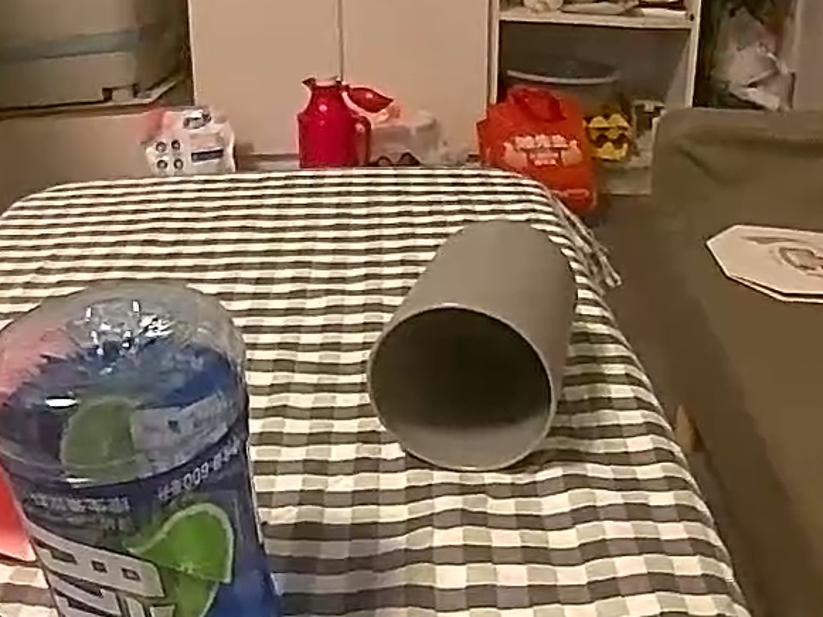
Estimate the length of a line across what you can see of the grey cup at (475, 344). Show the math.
Actual size ≈ 6.9 cm
Edge pixels: (381, 331), (566, 358)
Apparent size = √((566 − 381)² + (358 − 331)²) = 187 px
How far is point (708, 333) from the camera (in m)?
0.88
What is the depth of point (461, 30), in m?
1.84
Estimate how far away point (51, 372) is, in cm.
19.8
